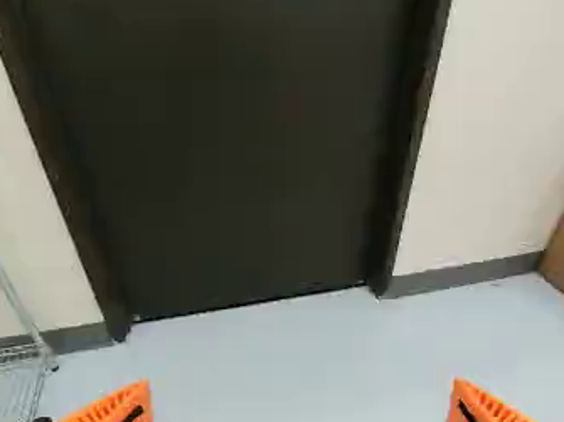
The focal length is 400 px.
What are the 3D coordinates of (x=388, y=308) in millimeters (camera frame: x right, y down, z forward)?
(376, 341, 1368)

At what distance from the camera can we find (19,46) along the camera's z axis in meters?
0.901

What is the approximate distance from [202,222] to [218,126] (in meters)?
0.281

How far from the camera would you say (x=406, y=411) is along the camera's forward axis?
99.5cm

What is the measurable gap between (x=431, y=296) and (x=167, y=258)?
0.937 metres

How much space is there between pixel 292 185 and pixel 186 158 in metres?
0.315

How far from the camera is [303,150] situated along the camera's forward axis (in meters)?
1.204

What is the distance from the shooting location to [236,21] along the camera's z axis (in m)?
1.026

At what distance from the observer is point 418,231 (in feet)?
4.449

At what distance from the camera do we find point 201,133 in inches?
43.89

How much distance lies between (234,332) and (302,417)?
15.13 inches

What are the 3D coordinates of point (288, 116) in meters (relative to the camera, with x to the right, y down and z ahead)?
(0.020, -0.244, 1.153)

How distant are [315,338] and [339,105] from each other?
0.693m

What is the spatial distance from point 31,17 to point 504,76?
1147 mm

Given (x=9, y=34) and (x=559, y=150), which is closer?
(x=9, y=34)

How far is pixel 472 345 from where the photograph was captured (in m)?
1.211

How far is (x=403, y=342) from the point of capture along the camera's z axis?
4.016 ft

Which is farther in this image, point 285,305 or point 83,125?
point 285,305

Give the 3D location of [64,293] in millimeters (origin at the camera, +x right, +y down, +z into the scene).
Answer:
(-638, 242, 1164)

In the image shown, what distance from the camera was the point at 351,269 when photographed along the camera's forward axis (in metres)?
1.452
